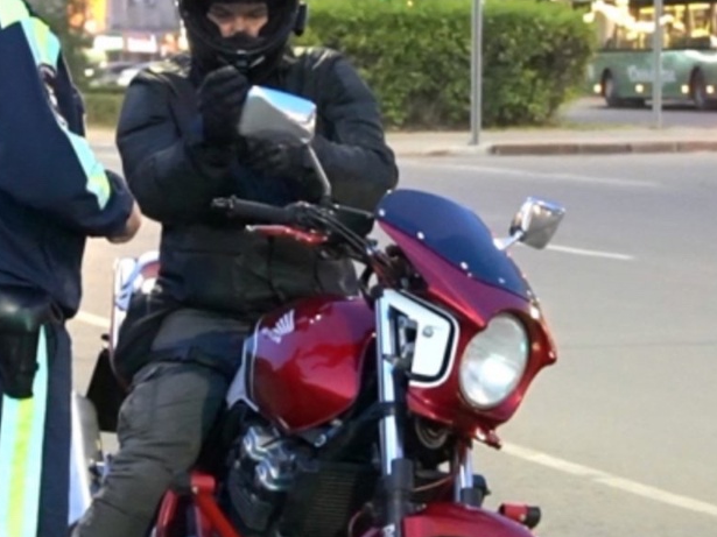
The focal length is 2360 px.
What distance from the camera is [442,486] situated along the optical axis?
174 inches

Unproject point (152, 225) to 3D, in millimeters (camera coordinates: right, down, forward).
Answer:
(-1615, -338, 18445)

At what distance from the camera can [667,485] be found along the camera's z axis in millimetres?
7960

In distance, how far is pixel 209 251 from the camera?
4788 mm

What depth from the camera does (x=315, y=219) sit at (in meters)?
4.38

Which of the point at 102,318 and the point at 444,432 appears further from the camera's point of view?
the point at 102,318

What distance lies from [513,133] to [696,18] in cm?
1135

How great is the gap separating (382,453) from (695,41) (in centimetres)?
4201

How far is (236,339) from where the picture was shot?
188 inches

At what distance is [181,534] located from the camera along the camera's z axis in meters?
4.82

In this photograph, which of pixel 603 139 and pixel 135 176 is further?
pixel 603 139

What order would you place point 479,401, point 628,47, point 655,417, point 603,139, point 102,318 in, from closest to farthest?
point 479,401, point 655,417, point 102,318, point 603,139, point 628,47

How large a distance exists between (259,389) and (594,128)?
31.8 metres

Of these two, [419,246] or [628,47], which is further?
[628,47]

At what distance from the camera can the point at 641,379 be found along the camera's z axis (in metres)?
10.2

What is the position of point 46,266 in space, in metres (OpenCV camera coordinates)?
(-0.57, 0.00, 4.30)

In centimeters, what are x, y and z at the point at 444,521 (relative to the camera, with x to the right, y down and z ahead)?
(16, 46, 424)

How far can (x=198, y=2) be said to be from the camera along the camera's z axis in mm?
4757

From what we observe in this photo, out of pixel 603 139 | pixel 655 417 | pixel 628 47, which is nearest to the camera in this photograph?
pixel 655 417

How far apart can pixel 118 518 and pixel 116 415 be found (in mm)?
731

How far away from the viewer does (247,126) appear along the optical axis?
4140 millimetres

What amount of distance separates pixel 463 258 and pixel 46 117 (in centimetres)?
79

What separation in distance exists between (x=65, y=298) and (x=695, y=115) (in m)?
38.2
